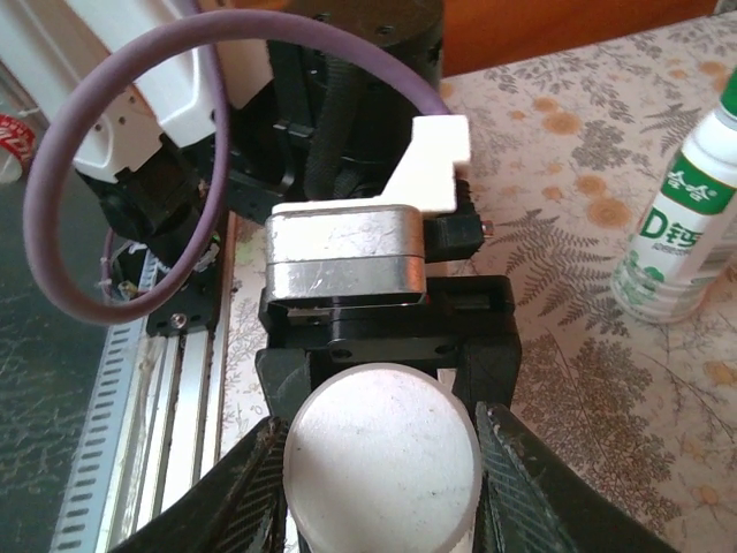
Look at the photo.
[request] Give me the fingertip distance to the white cap located at (381, 460).
[reply] 11 mm
